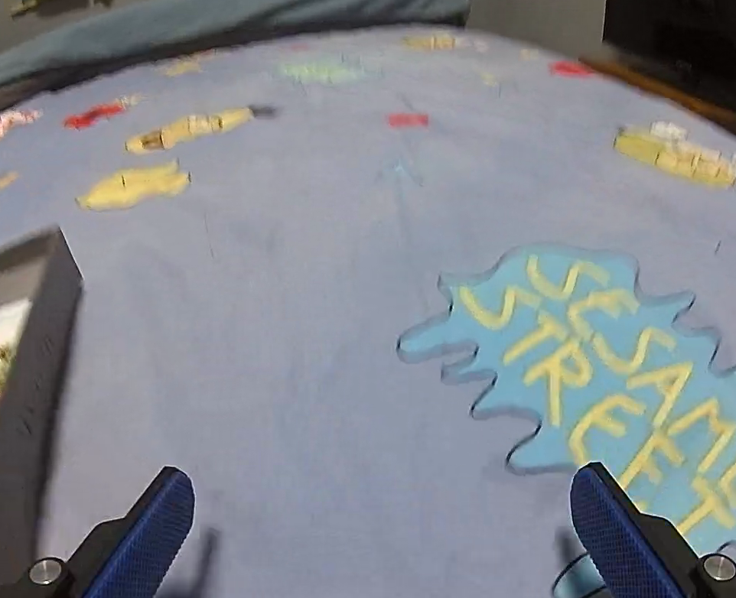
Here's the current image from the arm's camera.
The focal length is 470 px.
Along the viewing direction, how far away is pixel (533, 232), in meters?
0.231 m

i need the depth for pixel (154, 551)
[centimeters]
8.0 cm

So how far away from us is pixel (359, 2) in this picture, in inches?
36.0 in

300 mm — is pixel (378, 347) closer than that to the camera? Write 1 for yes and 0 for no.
1

